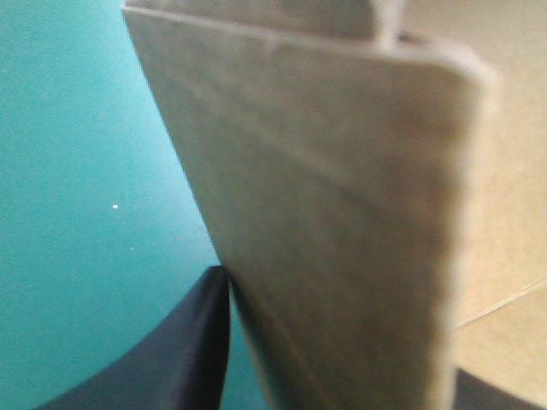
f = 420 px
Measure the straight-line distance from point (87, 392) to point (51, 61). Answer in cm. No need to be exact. 38 centimeters
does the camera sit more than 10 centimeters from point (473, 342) Yep
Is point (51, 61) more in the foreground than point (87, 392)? Nope
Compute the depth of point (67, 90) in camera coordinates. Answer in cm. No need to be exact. 37 centimeters
